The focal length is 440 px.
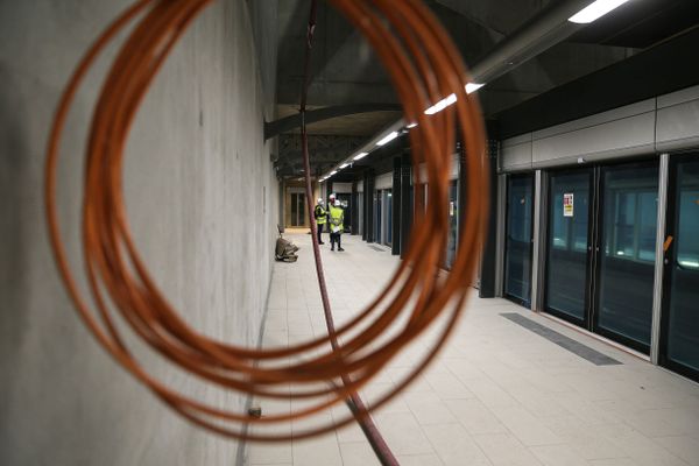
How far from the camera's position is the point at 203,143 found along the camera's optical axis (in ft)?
4.51

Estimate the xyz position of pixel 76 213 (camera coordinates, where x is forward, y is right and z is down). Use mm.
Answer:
(587, -362, -26)

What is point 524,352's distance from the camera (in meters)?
4.62

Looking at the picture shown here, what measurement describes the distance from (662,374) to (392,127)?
431 cm

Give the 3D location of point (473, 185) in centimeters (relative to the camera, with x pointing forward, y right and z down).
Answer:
(54, 15, -6)

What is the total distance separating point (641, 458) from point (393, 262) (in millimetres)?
8762

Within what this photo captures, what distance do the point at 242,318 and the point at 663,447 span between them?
281 cm

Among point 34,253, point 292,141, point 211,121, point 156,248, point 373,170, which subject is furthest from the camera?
point 373,170

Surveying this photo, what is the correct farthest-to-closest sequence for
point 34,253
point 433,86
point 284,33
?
point 284,33 > point 433,86 > point 34,253

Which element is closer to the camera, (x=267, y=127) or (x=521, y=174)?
(x=267, y=127)

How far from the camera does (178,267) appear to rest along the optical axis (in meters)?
1.09

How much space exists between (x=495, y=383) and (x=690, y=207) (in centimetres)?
986

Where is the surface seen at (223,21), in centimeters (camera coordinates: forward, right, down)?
(170, -49, -81)

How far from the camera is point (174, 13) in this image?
0.50 meters

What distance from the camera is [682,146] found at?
382 centimetres

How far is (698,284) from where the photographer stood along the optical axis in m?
7.49

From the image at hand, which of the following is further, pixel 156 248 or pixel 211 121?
pixel 211 121

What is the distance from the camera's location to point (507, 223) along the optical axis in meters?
6.99

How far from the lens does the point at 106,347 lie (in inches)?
18.1

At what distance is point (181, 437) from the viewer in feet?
3.62

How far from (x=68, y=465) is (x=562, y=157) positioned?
583 centimetres

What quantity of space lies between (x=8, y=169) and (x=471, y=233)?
1.69ft

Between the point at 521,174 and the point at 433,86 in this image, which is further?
the point at 521,174
